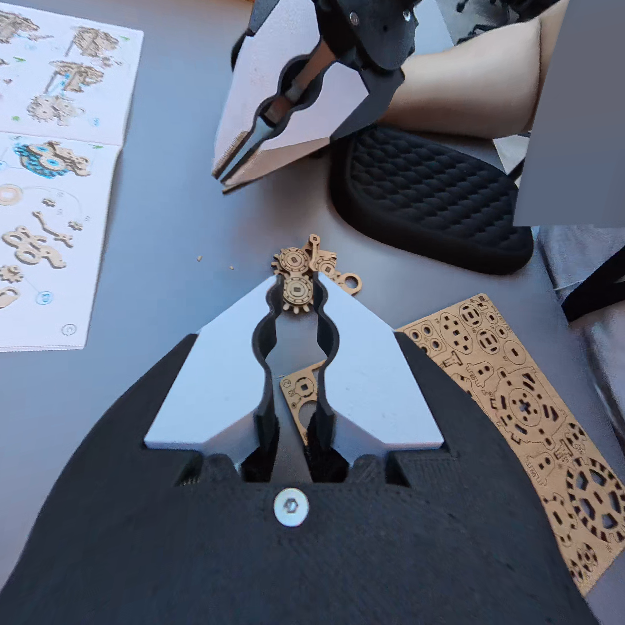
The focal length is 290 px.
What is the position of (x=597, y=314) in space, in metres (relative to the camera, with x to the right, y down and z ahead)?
(0.225, 0.000, 0.244)

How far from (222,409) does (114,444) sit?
23mm

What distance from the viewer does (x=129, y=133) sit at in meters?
0.212

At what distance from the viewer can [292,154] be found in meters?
0.155

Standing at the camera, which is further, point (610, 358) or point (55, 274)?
point (610, 358)

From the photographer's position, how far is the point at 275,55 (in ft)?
0.459

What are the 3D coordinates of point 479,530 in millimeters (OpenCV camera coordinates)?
(28, 37, 53)

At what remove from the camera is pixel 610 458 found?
20.9 centimetres

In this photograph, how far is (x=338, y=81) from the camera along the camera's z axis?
15.9 cm

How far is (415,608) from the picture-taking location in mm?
42

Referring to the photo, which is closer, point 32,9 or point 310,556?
point 310,556

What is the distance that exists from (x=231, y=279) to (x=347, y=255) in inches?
3.47

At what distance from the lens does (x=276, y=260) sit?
202 mm

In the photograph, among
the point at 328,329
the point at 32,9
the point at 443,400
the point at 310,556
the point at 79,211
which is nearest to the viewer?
the point at 310,556

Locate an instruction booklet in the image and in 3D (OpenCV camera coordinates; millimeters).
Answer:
(26, 180), at (-177, -82, 170)

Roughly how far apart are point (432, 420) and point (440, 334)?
0.155 meters

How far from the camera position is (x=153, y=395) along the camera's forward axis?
0.242ft

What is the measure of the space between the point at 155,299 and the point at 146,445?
0.127 meters
